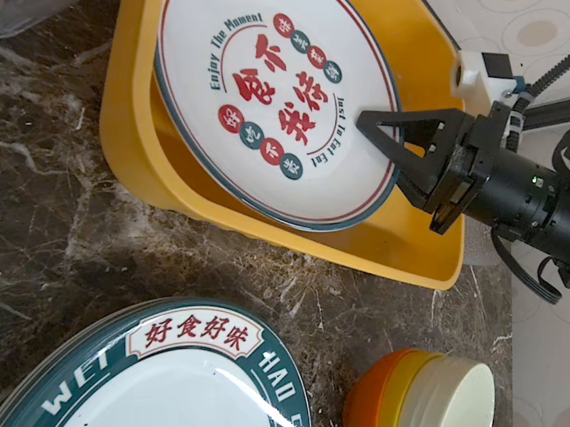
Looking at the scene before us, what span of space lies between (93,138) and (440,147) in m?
0.228

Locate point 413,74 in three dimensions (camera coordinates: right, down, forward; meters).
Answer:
(0.142, -0.144, 0.484)

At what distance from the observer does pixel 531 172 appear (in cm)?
31.2

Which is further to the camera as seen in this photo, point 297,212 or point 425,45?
point 425,45

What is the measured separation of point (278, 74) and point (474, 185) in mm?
158

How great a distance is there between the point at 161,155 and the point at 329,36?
0.213 meters

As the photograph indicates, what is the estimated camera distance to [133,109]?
0.205 m

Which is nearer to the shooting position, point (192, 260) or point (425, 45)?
point (192, 260)

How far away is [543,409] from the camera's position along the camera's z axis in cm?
72.1

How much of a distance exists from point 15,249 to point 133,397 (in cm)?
9.2

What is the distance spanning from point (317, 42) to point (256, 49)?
6.2 cm

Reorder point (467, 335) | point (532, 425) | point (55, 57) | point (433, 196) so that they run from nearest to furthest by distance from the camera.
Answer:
point (55, 57) → point (433, 196) → point (467, 335) → point (532, 425)

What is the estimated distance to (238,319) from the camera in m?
0.283

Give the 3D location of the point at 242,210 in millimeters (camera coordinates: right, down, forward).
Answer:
(-25, -2, 297)

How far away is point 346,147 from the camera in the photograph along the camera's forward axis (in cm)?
35.6

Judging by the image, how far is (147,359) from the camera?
25.5cm

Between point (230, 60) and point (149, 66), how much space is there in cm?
10.7

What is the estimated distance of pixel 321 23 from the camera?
0.364 meters

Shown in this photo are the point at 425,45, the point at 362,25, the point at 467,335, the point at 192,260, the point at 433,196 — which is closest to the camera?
the point at 192,260

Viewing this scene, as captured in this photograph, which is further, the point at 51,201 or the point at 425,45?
the point at 425,45

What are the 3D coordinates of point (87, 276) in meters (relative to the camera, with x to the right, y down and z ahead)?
(-0.103, 0.031, 0.259)

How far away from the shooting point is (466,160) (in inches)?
11.96

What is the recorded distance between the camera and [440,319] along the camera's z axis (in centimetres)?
54.1
